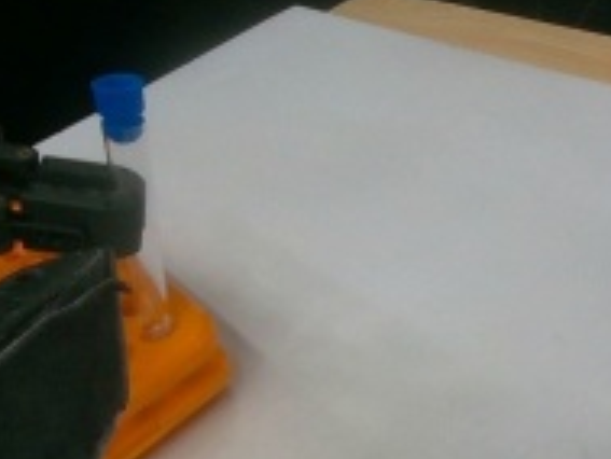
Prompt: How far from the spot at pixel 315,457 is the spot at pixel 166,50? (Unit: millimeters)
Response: ~924 millimeters

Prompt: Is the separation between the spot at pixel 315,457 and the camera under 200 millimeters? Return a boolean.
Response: false

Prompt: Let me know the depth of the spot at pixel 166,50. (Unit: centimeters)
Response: Estimated at 111.0 centimeters.

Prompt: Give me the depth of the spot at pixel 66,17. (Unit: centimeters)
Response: Depth: 97.8 centimeters.

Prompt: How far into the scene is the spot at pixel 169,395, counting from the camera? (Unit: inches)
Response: Roughly 11.8 inches from the viewpoint.

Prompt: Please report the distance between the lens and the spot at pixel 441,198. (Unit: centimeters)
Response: It's about 39.9 centimeters away.

